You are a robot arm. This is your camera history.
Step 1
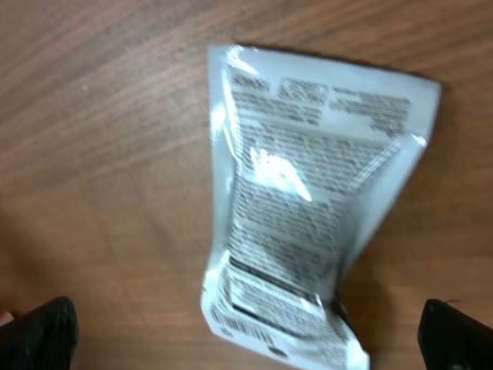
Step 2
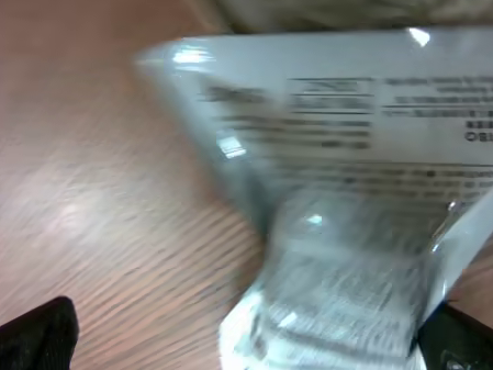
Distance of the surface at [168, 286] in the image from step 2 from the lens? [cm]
about 13.8 cm
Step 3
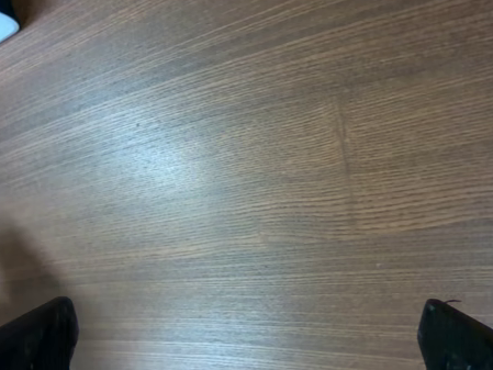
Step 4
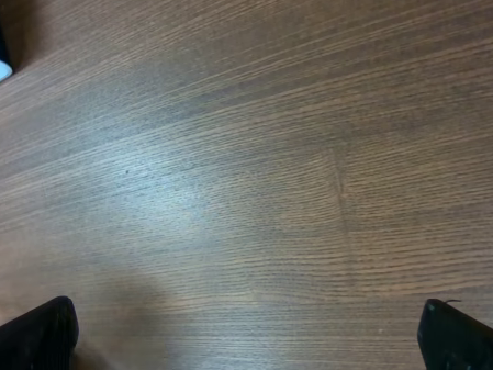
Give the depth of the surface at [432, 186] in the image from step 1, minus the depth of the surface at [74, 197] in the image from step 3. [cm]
-22.8 cm
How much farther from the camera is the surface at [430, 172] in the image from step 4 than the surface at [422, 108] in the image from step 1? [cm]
10.0 cm
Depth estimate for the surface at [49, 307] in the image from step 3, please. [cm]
about 8.5 cm
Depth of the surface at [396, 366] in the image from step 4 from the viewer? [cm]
about 23.3 cm
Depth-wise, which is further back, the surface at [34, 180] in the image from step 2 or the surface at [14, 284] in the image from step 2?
the surface at [14, 284] in the image from step 2
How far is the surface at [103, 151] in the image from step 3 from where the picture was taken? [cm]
about 33.0 cm
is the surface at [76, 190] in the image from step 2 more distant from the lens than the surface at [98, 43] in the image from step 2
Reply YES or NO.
YES
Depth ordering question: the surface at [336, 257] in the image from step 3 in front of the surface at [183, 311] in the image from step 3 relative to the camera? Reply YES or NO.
YES
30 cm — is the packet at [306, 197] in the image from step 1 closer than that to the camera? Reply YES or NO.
YES
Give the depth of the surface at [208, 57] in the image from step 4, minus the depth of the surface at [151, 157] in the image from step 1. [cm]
9.0 cm
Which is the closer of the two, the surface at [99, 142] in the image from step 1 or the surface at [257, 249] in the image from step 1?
the surface at [257, 249] in the image from step 1
